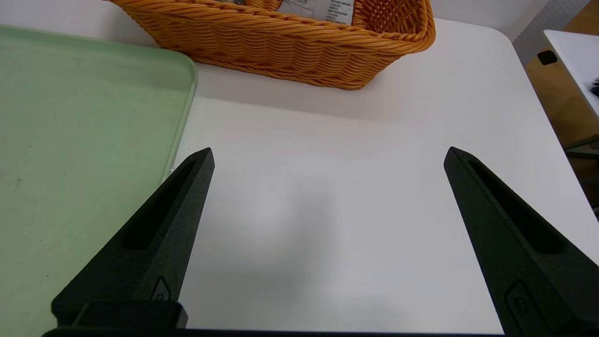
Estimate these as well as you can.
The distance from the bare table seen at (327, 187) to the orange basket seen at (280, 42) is 135mm.
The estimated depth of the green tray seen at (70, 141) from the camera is 252mm.
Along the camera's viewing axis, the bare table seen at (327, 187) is 268mm out.
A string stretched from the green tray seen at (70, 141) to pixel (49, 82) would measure 76mm.
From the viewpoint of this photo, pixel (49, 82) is 280mm away.
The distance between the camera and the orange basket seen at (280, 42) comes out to 269mm.
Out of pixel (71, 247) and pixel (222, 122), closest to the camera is pixel (71, 247).
